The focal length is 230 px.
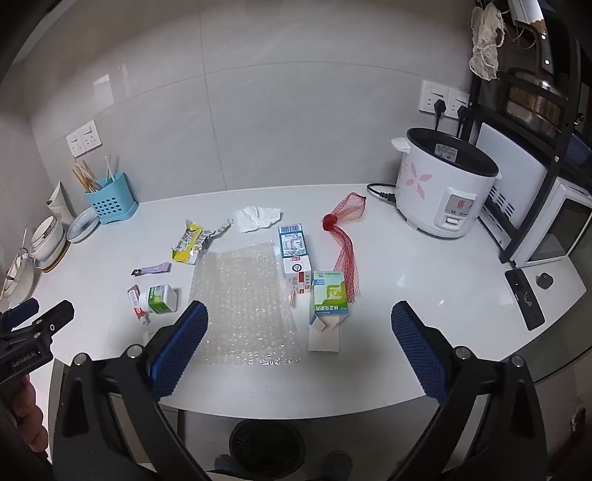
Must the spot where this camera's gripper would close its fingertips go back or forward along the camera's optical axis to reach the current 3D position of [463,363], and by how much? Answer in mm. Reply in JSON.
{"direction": "back", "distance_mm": 72}

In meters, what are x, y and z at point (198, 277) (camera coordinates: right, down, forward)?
(-0.200, 0.069, 0.411)

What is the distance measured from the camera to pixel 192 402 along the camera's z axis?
25.0 cm

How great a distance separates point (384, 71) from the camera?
39.7 centimetres

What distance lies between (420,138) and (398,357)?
49.6cm

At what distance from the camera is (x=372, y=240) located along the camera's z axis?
0.475 m

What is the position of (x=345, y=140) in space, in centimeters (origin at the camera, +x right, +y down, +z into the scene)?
(11.2, -25.9, 53.3)

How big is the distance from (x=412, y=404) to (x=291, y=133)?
47.67 inches

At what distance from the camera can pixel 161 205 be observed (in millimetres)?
597

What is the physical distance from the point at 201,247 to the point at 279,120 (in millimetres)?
342

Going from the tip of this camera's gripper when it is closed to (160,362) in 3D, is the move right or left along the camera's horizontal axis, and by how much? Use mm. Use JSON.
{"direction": "left", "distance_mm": 51}

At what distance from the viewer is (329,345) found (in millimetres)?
322

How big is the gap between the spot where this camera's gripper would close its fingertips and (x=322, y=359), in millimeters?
227

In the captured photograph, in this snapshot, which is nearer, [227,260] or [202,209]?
[227,260]

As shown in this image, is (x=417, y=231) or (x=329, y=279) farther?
(x=417, y=231)

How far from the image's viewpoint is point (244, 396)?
10.43 inches

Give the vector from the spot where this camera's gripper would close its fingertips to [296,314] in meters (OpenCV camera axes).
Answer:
(-0.009, 0.082, 0.232)

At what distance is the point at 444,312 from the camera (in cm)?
34.5

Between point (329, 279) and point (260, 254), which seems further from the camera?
point (260, 254)

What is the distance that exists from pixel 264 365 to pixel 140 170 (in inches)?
24.70

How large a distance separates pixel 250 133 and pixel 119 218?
0.493 m

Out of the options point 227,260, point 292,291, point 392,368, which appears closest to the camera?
point 392,368

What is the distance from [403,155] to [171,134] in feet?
1.897

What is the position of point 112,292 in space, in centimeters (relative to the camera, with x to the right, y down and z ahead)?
(-43.1, 11.4, 37.8)

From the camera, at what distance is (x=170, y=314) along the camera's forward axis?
354mm

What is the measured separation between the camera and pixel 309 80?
16.52 inches

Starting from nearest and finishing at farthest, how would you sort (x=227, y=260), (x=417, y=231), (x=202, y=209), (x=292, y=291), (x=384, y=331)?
1. (x=384, y=331)
2. (x=292, y=291)
3. (x=227, y=260)
4. (x=417, y=231)
5. (x=202, y=209)
